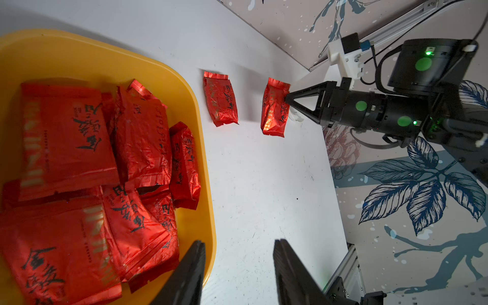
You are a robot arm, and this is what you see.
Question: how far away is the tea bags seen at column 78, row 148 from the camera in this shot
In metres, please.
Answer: 0.141 m

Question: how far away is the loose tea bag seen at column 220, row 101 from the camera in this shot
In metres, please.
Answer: 0.315 m

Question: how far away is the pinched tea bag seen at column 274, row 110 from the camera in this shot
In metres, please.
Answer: 0.331 m

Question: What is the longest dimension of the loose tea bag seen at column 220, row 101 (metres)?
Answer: 0.095 m

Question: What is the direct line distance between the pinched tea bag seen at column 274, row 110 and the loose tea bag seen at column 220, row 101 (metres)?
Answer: 0.103 m

